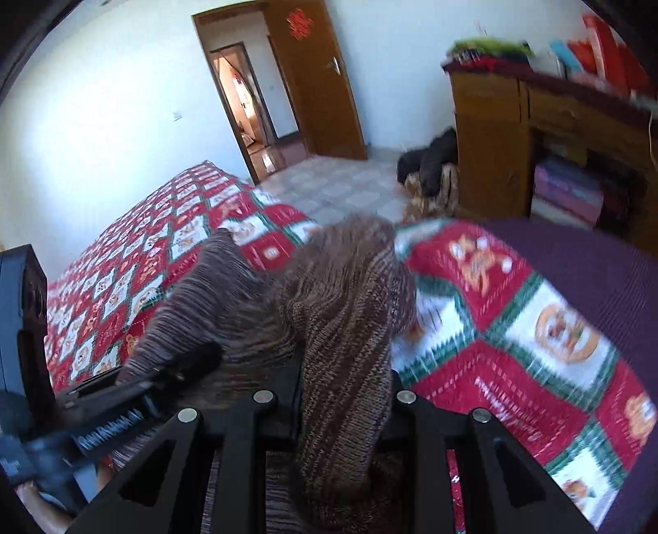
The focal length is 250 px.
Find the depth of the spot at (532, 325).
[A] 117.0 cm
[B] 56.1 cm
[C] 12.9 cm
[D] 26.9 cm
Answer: C
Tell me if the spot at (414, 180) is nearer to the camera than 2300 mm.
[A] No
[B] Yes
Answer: B
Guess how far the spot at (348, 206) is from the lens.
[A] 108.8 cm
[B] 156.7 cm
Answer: B
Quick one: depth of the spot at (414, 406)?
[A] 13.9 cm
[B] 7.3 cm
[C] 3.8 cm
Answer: B
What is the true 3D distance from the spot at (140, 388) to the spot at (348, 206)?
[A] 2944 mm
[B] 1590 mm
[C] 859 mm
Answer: B
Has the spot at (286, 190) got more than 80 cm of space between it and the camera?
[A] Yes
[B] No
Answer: A
